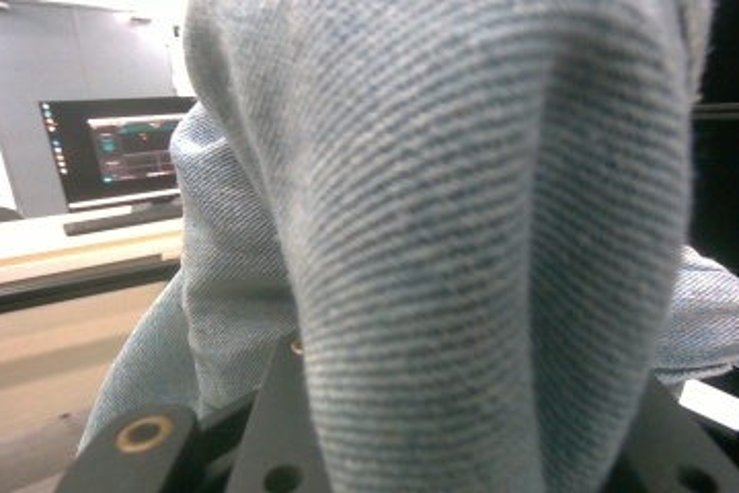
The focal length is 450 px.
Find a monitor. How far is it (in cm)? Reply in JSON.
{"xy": [109, 134], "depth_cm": 145.0}
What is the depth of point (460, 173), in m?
0.049
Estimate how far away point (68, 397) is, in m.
1.267
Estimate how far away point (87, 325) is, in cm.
126.3
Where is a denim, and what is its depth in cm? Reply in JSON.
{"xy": [430, 148], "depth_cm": 4.9}
